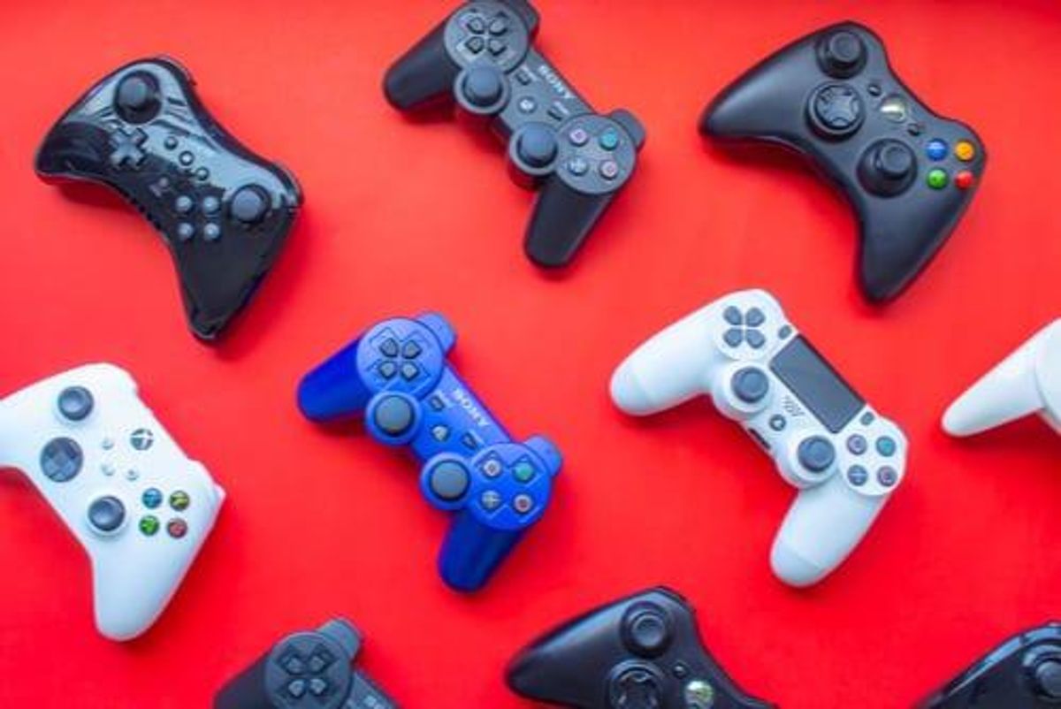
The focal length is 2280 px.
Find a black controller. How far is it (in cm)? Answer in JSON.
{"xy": [861, 146], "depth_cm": 135.6}
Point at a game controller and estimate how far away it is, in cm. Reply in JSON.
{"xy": [776, 422], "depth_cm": 131.9}
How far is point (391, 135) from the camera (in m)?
1.402
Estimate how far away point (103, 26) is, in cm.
141.9
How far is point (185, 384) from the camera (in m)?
1.371
